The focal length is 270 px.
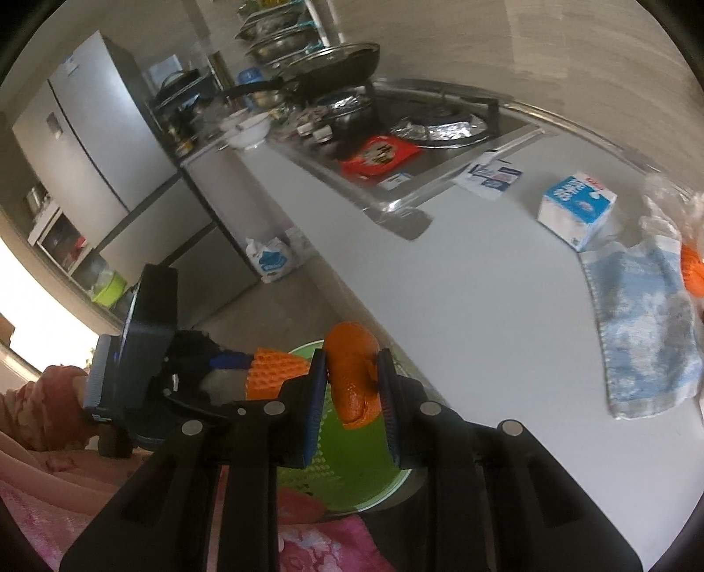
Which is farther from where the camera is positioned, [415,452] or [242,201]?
[242,201]

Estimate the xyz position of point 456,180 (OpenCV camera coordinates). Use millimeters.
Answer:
(141, -148, 326)

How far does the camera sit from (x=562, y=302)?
0.192m

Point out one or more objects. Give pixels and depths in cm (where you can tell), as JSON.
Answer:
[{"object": "blue milk carton", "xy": [577, 207], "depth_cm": 19.8}, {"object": "red packet", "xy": [379, 154], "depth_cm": 38.4}, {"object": "blue towel", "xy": [643, 325]}, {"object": "grey counter", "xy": [462, 308], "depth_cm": 22.2}, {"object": "white-blue packet", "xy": [493, 174], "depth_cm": 31.8}, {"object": "white bag", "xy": [271, 259], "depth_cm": 147.7}]

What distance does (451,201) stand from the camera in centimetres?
30.7

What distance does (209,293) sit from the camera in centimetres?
148.8

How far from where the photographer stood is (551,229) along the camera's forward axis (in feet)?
0.773

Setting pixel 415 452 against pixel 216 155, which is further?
pixel 216 155

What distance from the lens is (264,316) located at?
1.464m

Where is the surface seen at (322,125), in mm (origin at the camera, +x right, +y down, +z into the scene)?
(-74, -423, 602)

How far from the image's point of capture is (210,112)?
3.355ft

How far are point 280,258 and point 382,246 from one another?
1.291 metres

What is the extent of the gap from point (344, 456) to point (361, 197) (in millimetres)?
522

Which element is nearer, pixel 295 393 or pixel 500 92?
pixel 295 393

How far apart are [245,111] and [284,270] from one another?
915 mm

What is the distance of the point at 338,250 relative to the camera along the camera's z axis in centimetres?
30.7

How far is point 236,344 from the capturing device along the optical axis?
140.1 cm

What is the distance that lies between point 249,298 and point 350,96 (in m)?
1.275
